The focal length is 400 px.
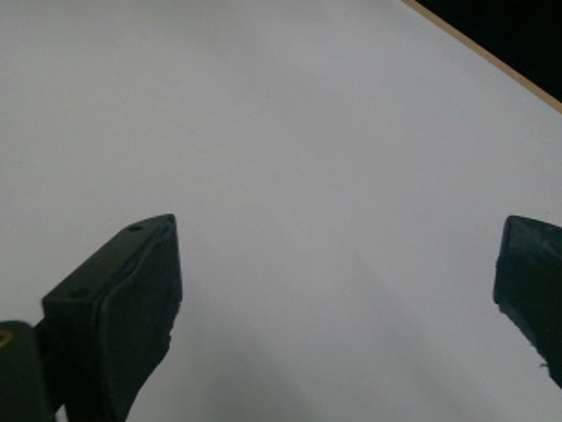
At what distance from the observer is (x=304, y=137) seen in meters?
0.224

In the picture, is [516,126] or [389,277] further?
[516,126]

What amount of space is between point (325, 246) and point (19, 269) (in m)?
0.112

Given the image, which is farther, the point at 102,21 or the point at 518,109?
the point at 518,109

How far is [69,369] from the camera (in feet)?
0.211

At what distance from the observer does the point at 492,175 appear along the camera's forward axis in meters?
0.253

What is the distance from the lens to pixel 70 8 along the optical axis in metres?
0.245

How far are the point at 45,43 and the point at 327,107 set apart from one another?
0.158m

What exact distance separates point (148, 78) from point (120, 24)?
56 millimetres

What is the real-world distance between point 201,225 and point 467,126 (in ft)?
0.727

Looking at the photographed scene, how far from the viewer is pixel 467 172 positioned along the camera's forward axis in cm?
24.6

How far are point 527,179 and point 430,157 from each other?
0.077 m

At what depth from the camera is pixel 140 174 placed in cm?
17.4

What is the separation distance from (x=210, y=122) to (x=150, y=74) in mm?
47

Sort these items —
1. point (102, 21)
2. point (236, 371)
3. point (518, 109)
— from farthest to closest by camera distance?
point (518, 109) → point (102, 21) → point (236, 371)

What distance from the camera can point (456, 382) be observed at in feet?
0.483

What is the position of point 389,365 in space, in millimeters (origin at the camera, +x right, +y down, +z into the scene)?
(40, 57, 145)

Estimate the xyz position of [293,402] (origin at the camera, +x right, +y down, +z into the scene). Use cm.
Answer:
(0.4, 6.1, 12.7)

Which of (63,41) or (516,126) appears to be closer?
(63,41)

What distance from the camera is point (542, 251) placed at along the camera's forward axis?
0.256ft

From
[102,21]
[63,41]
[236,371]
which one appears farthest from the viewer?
[102,21]

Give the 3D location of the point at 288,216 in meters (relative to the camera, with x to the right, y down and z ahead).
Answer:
(0.004, 0.002, 0.181)

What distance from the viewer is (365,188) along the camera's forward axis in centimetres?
20.8
